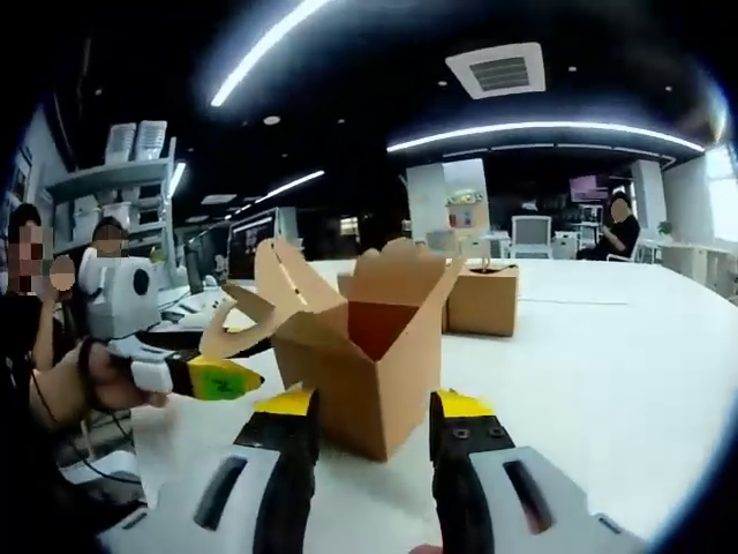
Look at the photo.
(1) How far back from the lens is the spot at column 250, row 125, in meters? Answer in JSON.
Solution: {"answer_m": 2.518}
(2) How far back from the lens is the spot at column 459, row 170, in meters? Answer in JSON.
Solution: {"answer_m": 3.698}
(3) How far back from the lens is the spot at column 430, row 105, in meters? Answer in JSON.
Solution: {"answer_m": 2.518}
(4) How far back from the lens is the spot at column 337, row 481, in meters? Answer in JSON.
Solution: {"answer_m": 0.116}
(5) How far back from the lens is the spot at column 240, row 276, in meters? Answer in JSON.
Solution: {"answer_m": 0.795}
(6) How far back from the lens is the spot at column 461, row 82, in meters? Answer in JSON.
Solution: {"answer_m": 1.747}
